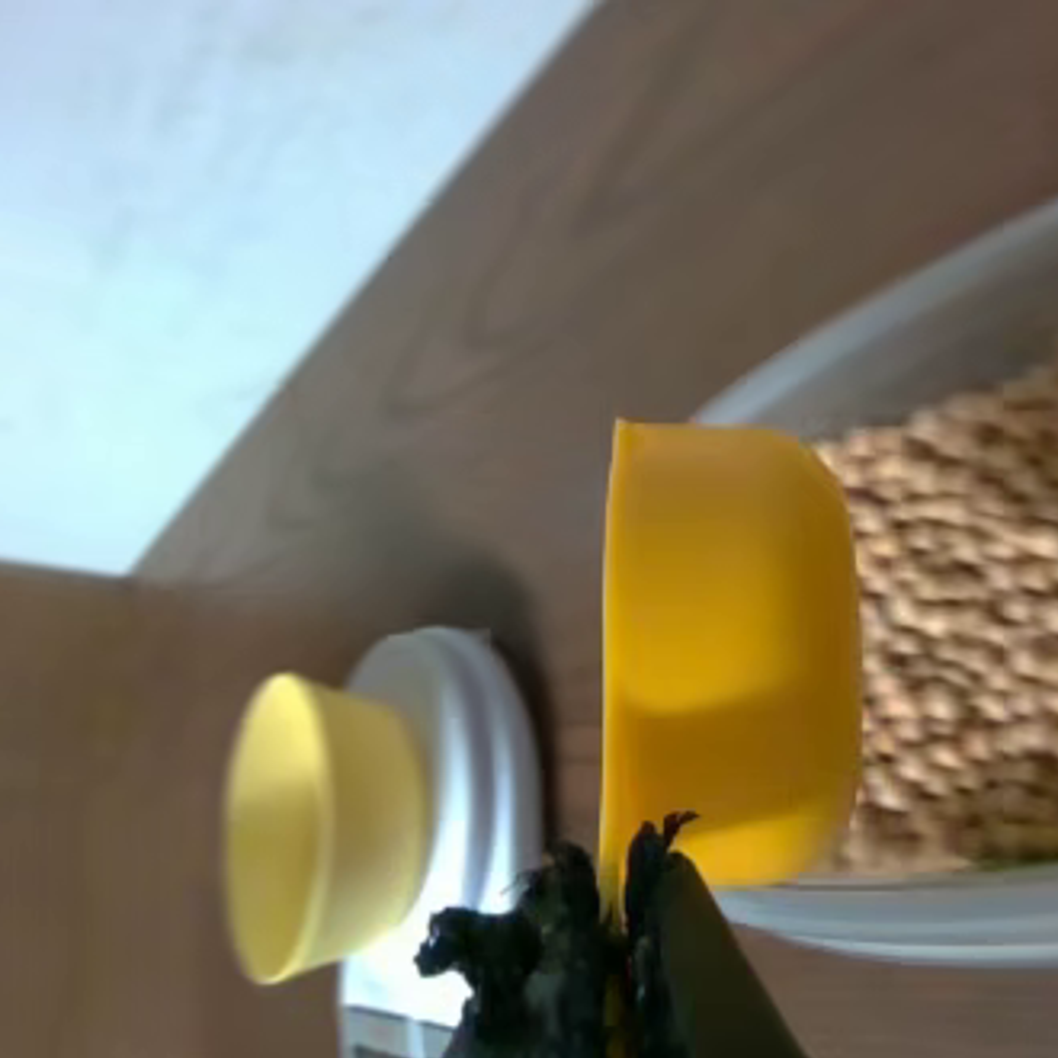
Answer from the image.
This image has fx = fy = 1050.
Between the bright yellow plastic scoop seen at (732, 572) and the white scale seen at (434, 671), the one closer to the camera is the bright yellow plastic scoop.
